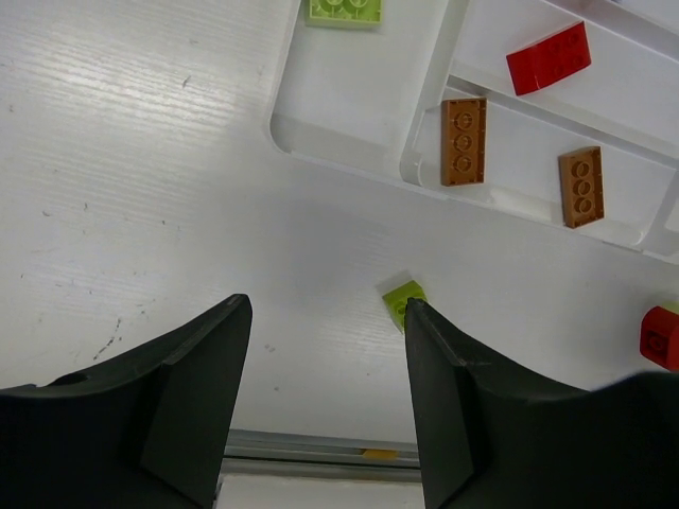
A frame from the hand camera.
<question>If the red lego seen at x=559, y=55 were shoved to the right across the picture, would it head toward the middle or the edge?
A: the edge B: the middle</question>
<answer>A</answer>
<question>If someone meant to list the yellow-green lego seen at x=341, y=18 and the red lego seen at x=559, y=55 from right to left but mistakenly went left to right, which would they name first, the yellow-green lego seen at x=341, y=18 or the red lego seen at x=559, y=55?
A: the yellow-green lego B: the red lego</question>
<answer>A</answer>
